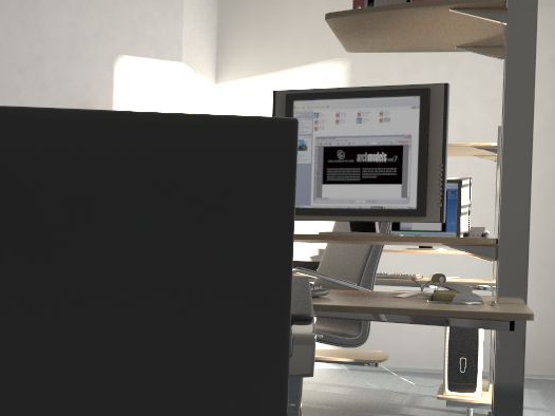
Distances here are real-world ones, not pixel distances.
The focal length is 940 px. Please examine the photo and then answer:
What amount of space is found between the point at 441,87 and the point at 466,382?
101 inches

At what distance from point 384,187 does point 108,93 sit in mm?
3794

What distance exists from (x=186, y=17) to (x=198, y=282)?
17.5ft

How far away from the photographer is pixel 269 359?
154 cm

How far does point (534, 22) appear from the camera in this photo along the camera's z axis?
88.9 inches

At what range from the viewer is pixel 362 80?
708 centimetres

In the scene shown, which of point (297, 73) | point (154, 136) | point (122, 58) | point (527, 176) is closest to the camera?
point (154, 136)

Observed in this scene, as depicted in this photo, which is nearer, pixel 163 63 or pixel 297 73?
pixel 163 63

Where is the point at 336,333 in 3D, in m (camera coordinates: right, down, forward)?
(0.26, 0.56, 4.12)

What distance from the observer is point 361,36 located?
2688 mm

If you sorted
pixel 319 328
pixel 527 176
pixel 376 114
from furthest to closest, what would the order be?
pixel 319 328
pixel 376 114
pixel 527 176

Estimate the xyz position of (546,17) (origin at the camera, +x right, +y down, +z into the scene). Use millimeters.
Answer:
(1942, -1373, 6807)

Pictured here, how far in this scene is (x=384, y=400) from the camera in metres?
5.43

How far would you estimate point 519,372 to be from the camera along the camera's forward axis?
2214 mm

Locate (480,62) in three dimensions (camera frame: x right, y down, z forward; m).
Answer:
(1.49, -1.06, 6.89)

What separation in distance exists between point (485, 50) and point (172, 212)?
1540mm

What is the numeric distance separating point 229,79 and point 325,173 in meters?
4.77

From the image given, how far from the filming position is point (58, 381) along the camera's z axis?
5.03 ft

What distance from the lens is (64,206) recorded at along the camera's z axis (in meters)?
1.49

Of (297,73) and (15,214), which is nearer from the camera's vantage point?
(15,214)

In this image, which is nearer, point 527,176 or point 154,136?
point 154,136

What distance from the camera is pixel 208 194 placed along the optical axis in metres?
1.49

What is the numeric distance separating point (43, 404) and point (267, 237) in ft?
1.51
